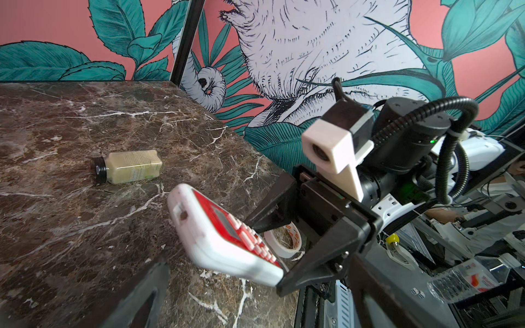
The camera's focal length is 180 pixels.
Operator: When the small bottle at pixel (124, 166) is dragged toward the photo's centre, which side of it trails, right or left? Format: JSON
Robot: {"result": "left"}
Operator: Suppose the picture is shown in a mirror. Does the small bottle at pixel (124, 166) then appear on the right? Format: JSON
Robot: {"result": "yes"}
